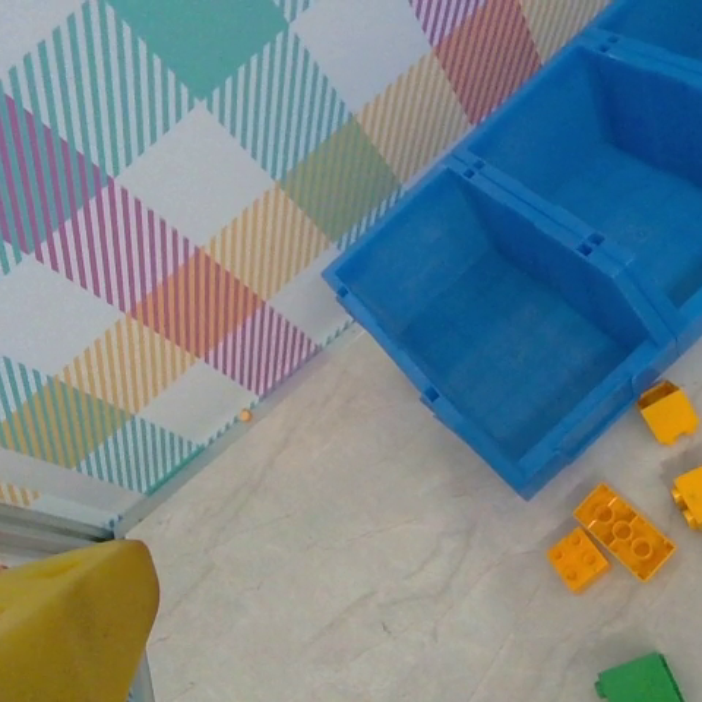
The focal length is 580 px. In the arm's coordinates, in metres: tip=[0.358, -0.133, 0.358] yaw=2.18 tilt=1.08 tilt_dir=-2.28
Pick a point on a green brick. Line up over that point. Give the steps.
Green brick: pixel (644, 679)
Going straight down, the gripper lands at: (662, 675)
Error right in the image ~ -0.011 m
Error up in the image ~ -0.002 m
Image right, in the arm's axes = (cos(yaw), sin(yaw)) = (cos(2.18), sin(2.18)) = (-0.572, 0.820)
Image up, in the arm's axes = (-sin(yaw), cos(yaw)) = (-0.820, -0.572)
Move = error right * image right + error up * image up = -0.011 * (-0.572, 0.820) + (-0.002) * (-0.820, -0.572) = (0.008, -0.008) m
New position = tip + move = (0.358, -0.133) + (0.008, -0.008) = (0.366, -0.141) m
Length of the move = sqrt(0.008**2 + (-0.008)**2) = 0.011 m
Already lined up (within 0.02 m)? 0.011 < 0.02, so yes
